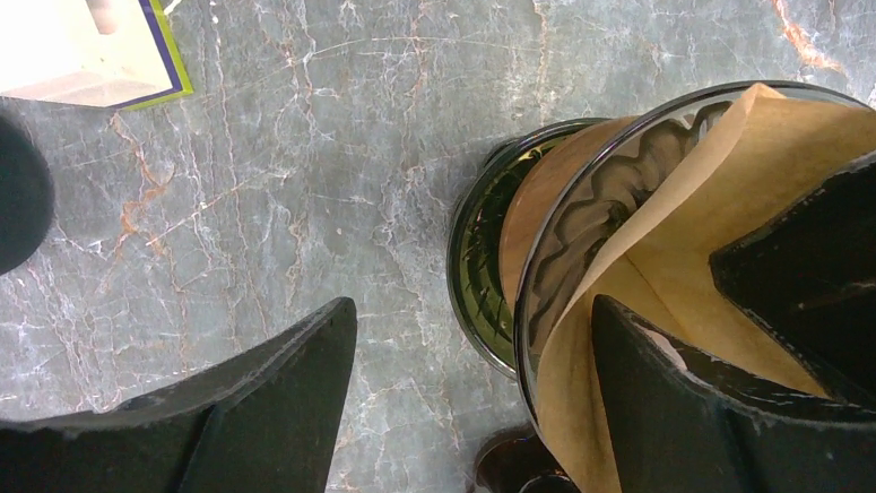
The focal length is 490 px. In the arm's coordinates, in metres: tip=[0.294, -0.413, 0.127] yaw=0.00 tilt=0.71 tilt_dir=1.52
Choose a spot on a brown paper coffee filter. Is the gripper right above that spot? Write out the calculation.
Brown paper coffee filter: pixel (781, 141)
Going straight down, the gripper lands at: (464, 243)
Gap right in the image ≈ 0.067 m
Gap up in the image ≈ 0.047 m
Image right, in the arm's axes = (cos(yaw), sin(yaw)) = (cos(0.00), sin(0.00)) = (1.000, 0.000)
Image up, in the arm's axes = (-sin(yaw), cos(yaw)) = (0.000, 1.000)
Move = gap right × image right + gap up × image up = 0.067 × (1.000, 0.000) + 0.047 × (0.000, 1.000) = (0.067, 0.047) m
New position = tip + move = (0.294, -0.413) + (0.067, 0.047) = (0.361, -0.366) m
Length of the move = √(0.067² + 0.047²) = 0.082 m
Lined up (within 0.02 m)? 0.082 ≥ 0.02, so no
